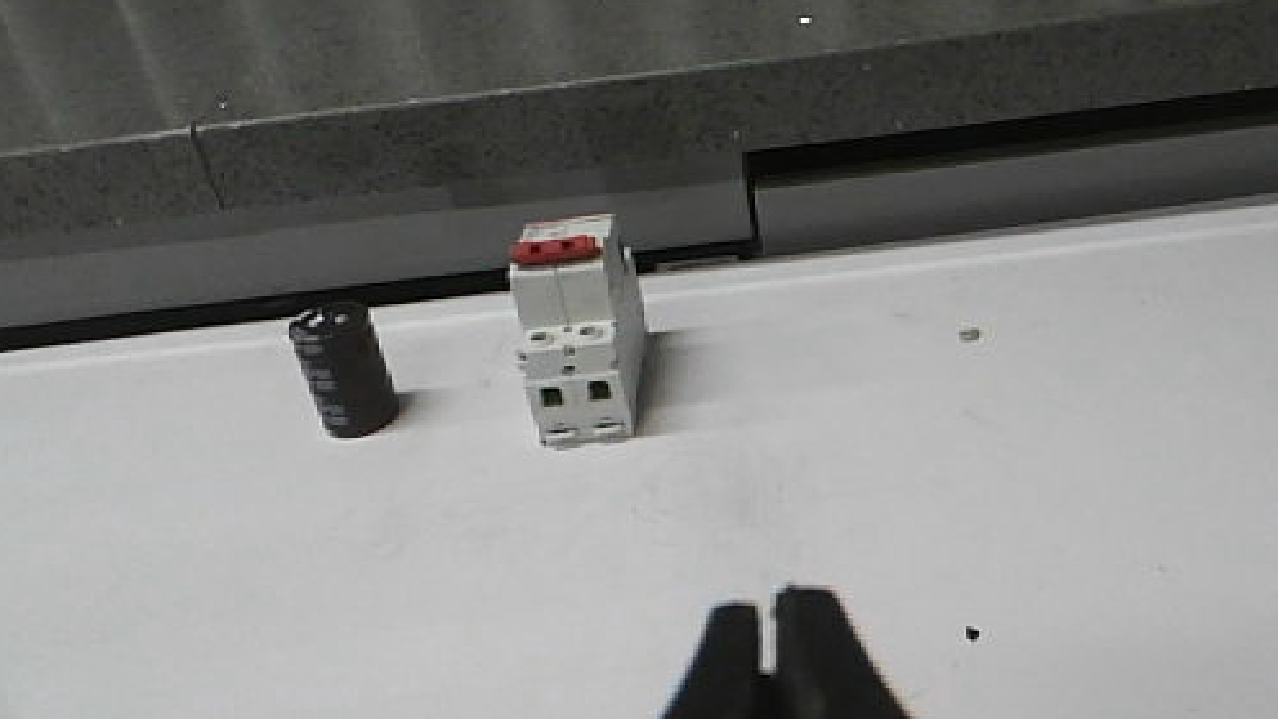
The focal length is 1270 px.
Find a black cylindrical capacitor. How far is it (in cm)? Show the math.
Pixel: (333, 338)
Edges: (322, 305), (367, 434)
Size in pixels = sqrt((367 - 322)**2 + (434 - 305)**2) = 137 px
True size ~ 5.3 cm
Distance = focal length * true size / size in pixels = 1270 * 5.3 / 137 = 49.1 cm
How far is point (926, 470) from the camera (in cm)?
42.8
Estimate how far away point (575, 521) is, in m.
0.431
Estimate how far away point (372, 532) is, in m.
0.440
